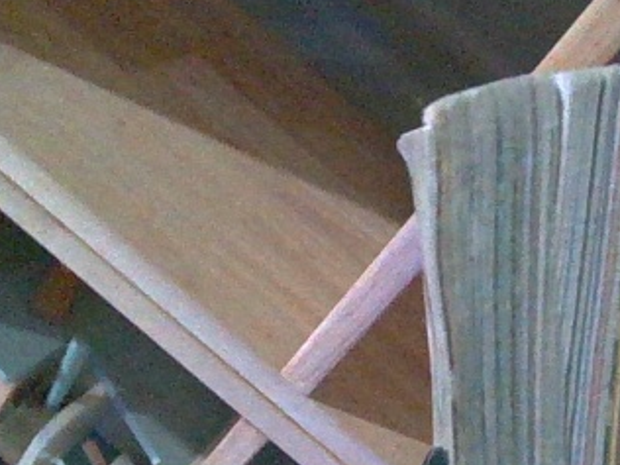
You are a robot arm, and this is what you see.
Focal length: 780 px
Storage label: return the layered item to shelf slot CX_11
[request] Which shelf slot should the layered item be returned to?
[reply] Shelf slot CX_11
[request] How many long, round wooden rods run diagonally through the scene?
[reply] There is one long, round wooden rod.
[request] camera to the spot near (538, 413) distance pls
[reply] ~0.063 m
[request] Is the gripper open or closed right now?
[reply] Can't tell; no gripper is clearly visible.
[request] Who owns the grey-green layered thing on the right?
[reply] Can't tell from the photo.
